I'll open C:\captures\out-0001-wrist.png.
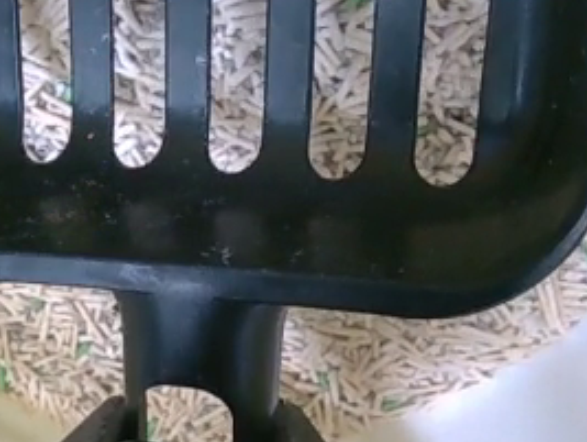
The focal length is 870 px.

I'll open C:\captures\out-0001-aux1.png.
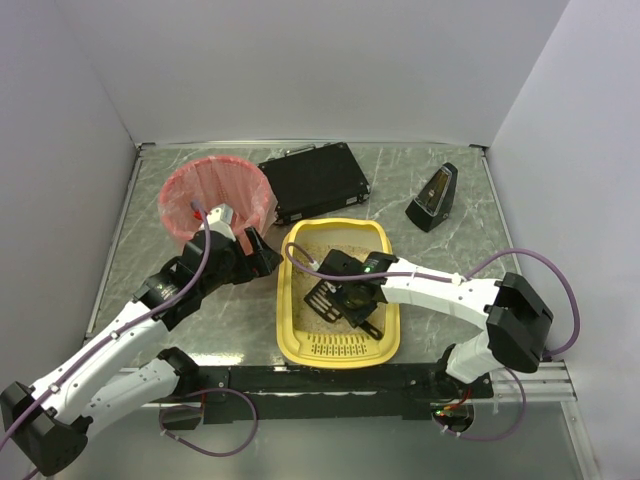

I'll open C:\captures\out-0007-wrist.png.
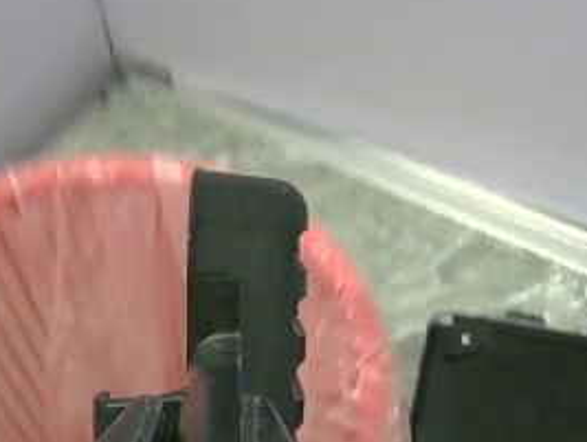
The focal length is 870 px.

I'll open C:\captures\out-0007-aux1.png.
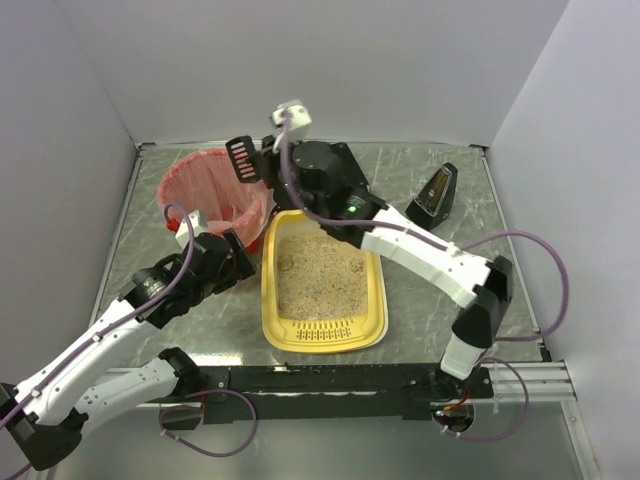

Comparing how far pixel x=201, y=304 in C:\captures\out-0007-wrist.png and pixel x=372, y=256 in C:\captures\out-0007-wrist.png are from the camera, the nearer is pixel x=201, y=304 in C:\captures\out-0007-wrist.png.
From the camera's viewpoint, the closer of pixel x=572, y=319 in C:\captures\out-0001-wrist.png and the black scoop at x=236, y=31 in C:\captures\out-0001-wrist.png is the black scoop at x=236, y=31 in C:\captures\out-0001-wrist.png.
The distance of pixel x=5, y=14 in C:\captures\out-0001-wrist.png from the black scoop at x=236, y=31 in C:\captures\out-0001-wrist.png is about 3 cm.
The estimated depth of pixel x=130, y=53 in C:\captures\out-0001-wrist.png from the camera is 14 cm.
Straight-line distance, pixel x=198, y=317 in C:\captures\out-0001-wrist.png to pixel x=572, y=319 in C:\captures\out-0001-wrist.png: 11 cm.
